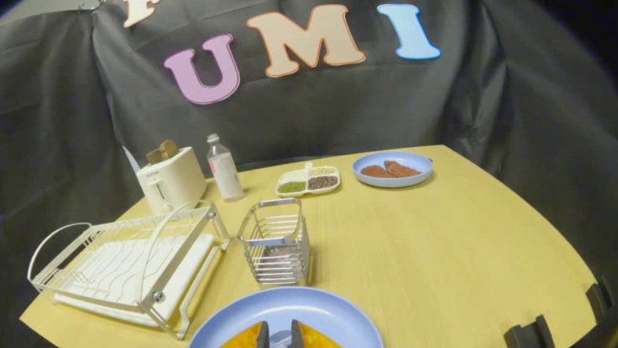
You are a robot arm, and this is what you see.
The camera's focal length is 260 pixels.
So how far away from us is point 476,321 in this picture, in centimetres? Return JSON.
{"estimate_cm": 20.0}
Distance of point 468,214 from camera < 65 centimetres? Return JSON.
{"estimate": true}
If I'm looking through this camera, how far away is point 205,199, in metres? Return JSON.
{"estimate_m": 0.706}
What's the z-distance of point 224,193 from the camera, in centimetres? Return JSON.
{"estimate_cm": 64.0}
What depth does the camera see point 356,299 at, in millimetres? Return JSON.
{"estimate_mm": 279}
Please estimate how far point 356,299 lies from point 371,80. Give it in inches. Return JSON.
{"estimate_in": 31.4}
